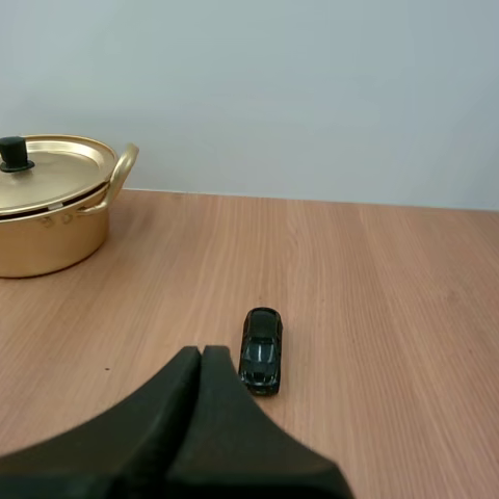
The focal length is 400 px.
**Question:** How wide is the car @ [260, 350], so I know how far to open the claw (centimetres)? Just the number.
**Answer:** 2.6

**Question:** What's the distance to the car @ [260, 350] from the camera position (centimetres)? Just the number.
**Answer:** 26.0

